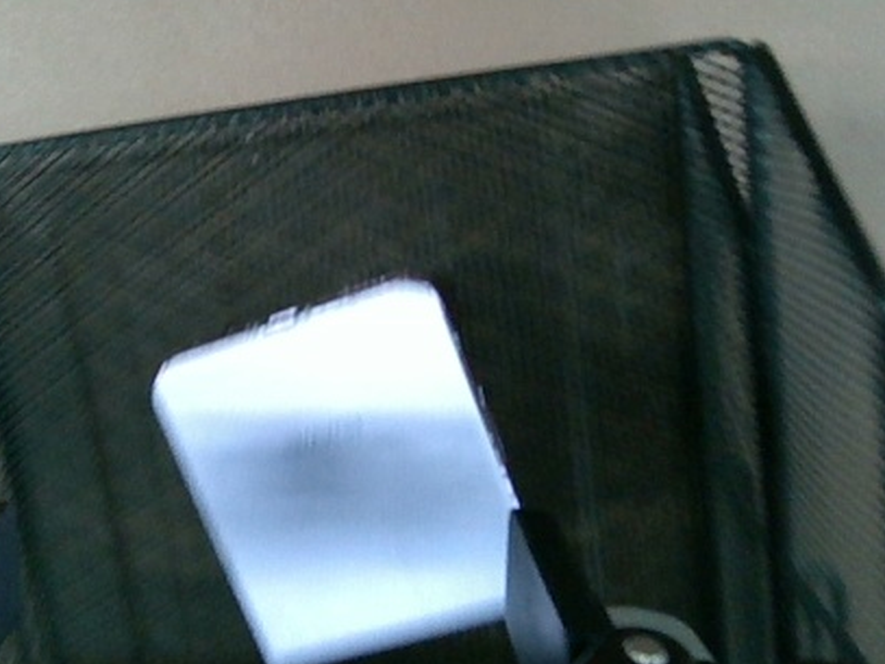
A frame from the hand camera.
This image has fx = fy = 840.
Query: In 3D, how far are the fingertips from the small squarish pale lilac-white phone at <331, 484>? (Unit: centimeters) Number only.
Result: 6
